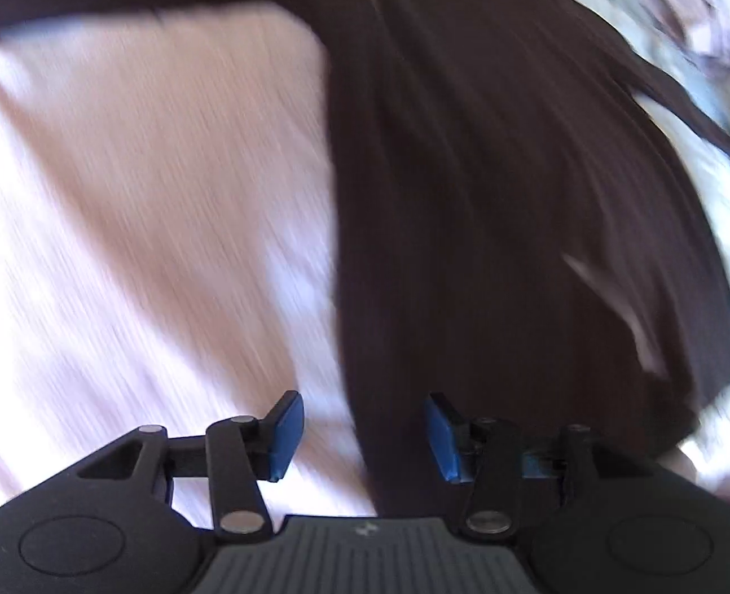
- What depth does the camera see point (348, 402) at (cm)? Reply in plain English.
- From the lens, point (348, 402) is about 16.4 cm away.
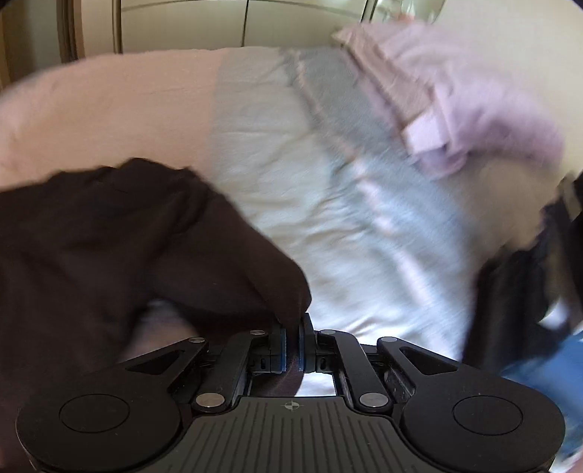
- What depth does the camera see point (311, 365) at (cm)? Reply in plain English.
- From the lens, point (311, 365) is about 9.2 cm away.
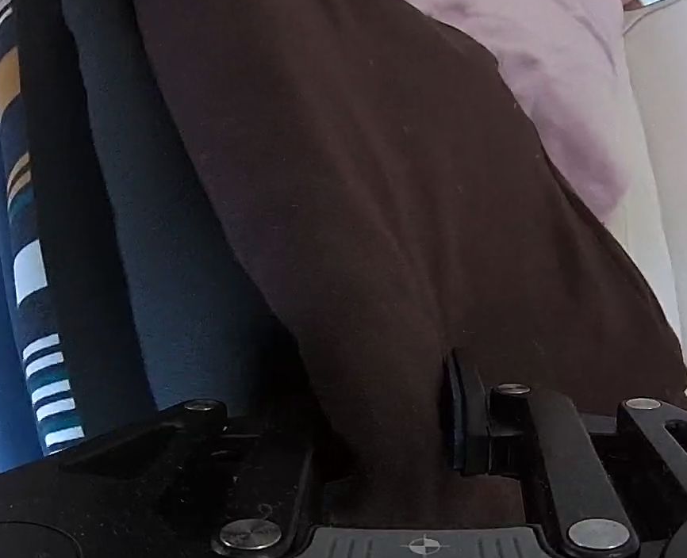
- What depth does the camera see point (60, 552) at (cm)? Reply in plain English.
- From the lens, point (60, 552) is about 5.4 cm away.
